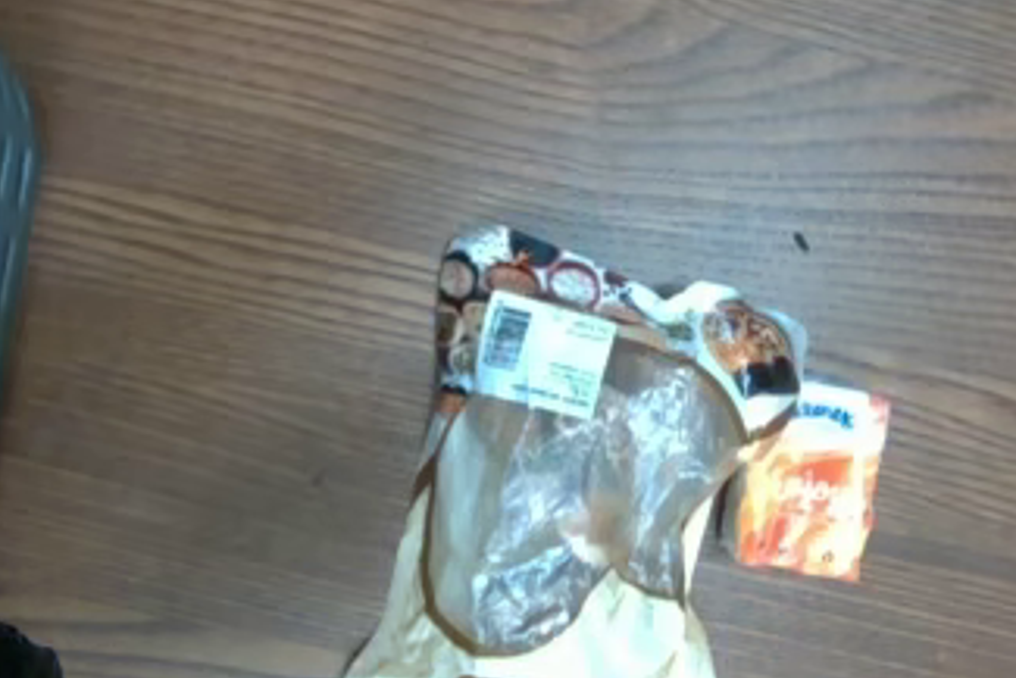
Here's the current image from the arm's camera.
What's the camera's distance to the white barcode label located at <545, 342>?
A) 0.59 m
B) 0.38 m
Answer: B) 0.38 m
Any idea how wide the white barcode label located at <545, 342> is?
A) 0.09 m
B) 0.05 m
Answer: B) 0.05 m
